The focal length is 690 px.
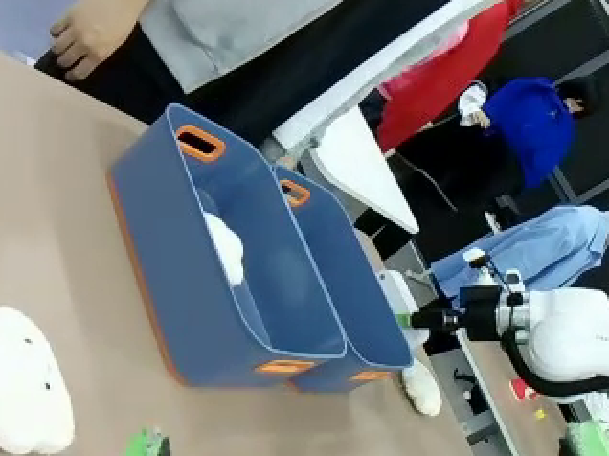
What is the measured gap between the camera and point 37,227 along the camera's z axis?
0.562 meters

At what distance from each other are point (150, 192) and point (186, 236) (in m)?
0.070

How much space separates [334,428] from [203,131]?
376 mm

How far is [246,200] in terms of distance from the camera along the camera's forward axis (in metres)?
0.837

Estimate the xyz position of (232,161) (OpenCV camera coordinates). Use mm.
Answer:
(-86, -79, 825)

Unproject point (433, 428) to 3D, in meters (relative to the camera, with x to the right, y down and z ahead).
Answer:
(0.205, 0.322, 1.071)

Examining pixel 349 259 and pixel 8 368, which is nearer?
pixel 8 368

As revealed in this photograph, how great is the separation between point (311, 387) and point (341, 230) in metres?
0.275

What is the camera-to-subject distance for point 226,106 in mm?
981

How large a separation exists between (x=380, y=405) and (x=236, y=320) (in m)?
0.447

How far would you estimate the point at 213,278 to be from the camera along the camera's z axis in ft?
1.957

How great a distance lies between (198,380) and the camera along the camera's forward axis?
61.1 centimetres

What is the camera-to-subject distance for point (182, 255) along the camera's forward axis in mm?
621

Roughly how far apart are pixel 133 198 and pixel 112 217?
0.092 ft

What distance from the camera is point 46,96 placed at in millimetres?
676

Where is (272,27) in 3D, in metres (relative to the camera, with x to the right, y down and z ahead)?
(-0.044, -0.263, 0.890)

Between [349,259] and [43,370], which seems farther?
[349,259]

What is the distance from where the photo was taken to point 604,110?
3914 mm

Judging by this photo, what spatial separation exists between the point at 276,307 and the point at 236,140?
0.652 feet

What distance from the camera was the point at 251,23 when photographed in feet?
2.915
